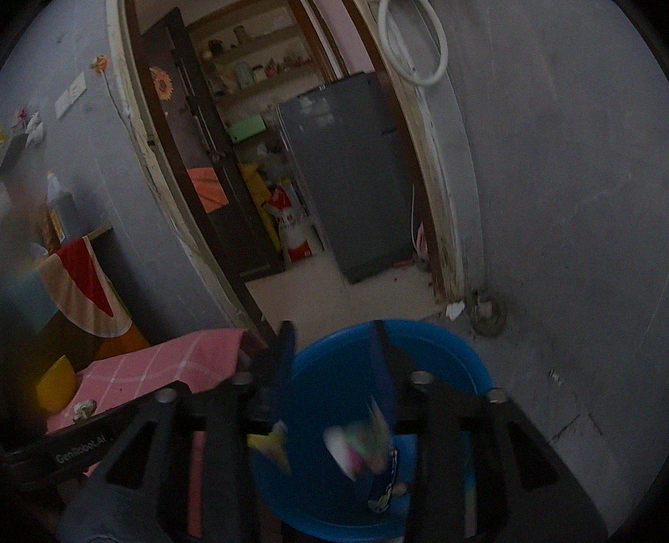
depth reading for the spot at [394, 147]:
93.4 cm
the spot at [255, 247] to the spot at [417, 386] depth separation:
143.0 cm
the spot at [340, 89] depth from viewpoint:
81.2 cm
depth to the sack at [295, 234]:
155.6 cm
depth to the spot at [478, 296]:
76.9 cm
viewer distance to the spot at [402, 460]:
34.1 cm
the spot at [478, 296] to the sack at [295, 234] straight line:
110.7 cm
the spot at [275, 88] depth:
151.3 cm
